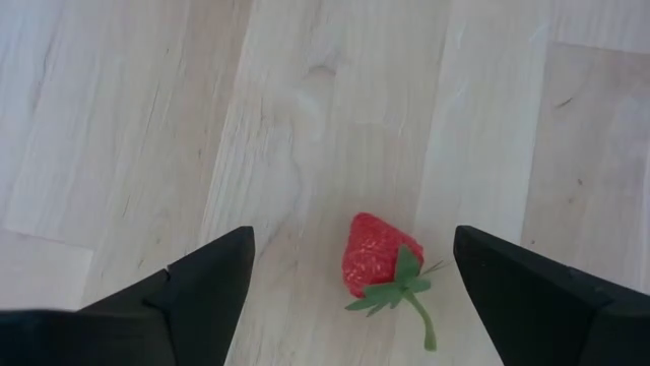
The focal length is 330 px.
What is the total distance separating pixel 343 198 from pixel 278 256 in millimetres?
39

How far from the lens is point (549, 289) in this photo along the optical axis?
0.223 ft

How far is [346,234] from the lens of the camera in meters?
0.15

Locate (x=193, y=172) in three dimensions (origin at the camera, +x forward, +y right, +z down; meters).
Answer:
(0.155, -0.063, -0.006)

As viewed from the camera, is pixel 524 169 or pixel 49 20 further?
pixel 49 20

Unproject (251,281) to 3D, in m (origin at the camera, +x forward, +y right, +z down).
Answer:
(0.148, -0.034, 0.043)

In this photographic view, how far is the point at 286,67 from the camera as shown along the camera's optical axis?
0.16m

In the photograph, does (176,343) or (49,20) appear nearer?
(176,343)

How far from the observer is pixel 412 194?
0.484ft

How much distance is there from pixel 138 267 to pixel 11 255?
0.06 metres

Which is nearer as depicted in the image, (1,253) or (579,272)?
(579,272)

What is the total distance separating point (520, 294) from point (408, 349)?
3.11 inches

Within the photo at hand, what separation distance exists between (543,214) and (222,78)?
0.16 metres

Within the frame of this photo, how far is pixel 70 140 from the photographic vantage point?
0.16m

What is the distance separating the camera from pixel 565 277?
0.07 m

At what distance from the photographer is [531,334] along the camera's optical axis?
0.242ft

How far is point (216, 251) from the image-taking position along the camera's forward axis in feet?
0.28
